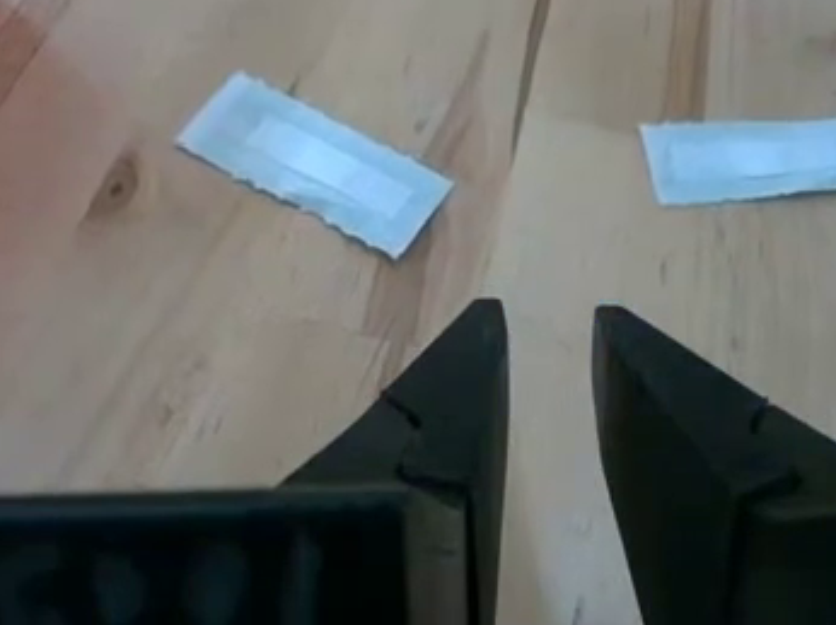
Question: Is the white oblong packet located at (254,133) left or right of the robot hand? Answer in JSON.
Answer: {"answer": "left"}

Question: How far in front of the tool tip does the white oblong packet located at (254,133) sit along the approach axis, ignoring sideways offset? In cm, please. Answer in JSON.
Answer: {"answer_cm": 7.8}

